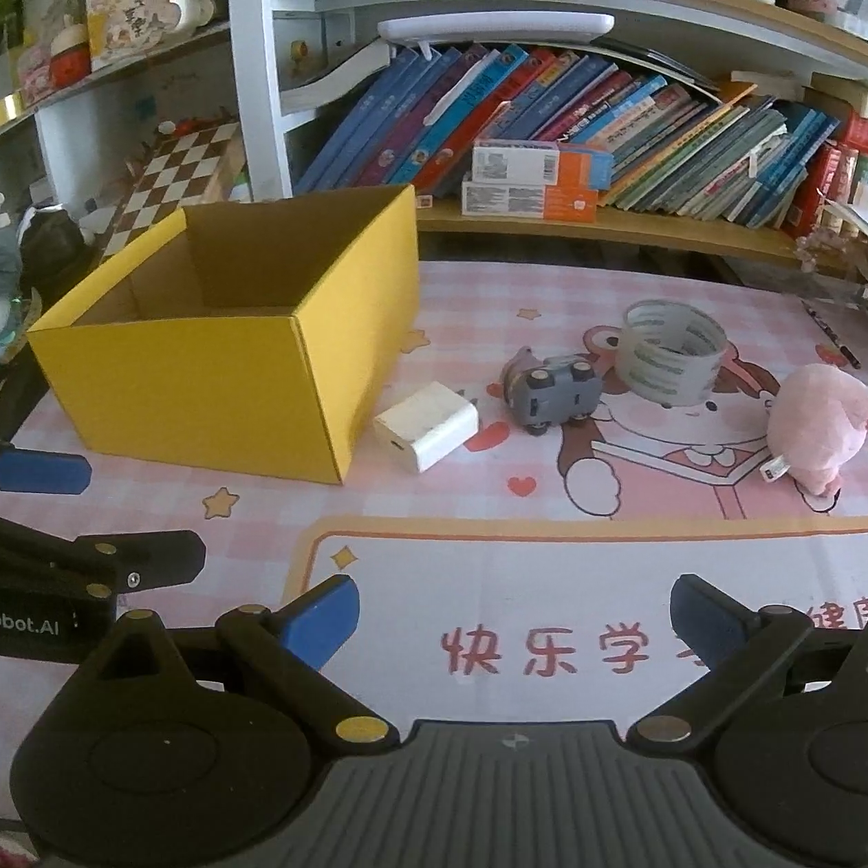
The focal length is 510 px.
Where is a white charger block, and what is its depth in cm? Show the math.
Position in the image: (428, 425)
Opposite edges: (393, 449), (464, 397)
Apparent span = √((464 - 393)² + (449 - 397)²) = 88 px
Real span ≈ 5.4 cm
Distance from the camera = focal length × real span / apparent span = 510 × 5.4 / 88 = 31.3 cm
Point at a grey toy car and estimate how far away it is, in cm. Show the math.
Position in the image: (553, 399)
Opposite edges: (501, 387), (600, 399)
Apparent span = √((600 - 501)² + (399 - 387)²) = 100 px
Real span ≈ 6.6 cm
Distance from the camera = focal length × real span / apparent span = 510 × 6.6 / 100 = 33.7 cm
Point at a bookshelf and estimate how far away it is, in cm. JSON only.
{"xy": [598, 124], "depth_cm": 47.3}
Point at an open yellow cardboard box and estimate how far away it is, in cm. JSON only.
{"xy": [206, 384], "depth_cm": 24.6}
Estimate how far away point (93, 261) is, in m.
0.401
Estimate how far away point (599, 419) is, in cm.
34.9
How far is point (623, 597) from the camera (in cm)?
25.5
